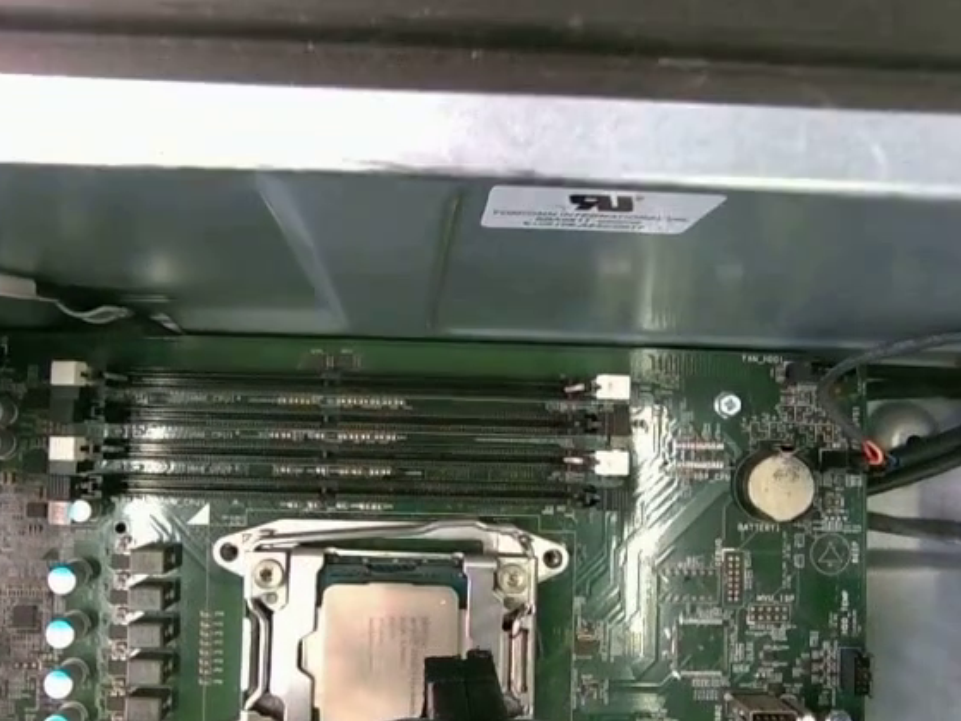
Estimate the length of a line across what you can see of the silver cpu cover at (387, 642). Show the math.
True span ~ 8.3 cm
Opposite edges: (242, 641), (534, 645)
Span in pixels = sqrt((534 - 242)**2 + (645 - 641)**2) = 292 px
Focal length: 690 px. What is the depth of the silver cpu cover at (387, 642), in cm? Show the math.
Distance = focal length * true span / span in pixels = 690 * 8.3 / 292 = 19.6 cm
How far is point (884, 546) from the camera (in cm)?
21.9
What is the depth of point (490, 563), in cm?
19.3
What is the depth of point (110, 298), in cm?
17.1
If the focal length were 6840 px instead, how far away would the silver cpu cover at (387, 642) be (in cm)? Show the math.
Distance = focal length * true span / span in pixels = 6840 * 8.3 / 292 = 194.4 cm
